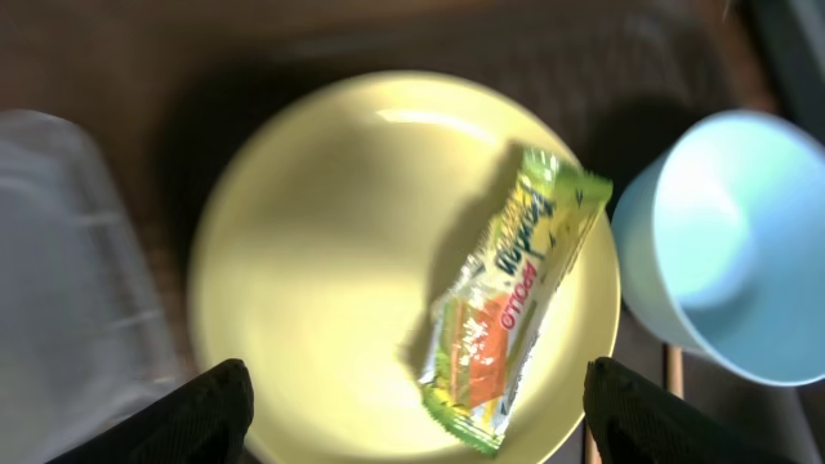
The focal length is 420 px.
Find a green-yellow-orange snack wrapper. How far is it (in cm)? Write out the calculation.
Pixel: (487, 311)
Endpoints: (443, 426), (562, 159)
Apparent size = √((562 - 443)² + (426 - 159)²) = 292 px
Actual size ≈ 13.6 cm
Depth = focal length × actual size / apparent size = 420 × 13.6 / 292 = 19.6 cm
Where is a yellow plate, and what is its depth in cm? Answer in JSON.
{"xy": [365, 184], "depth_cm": 20.1}
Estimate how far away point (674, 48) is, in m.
0.247
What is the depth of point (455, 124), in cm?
20.2
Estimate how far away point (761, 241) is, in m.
0.226
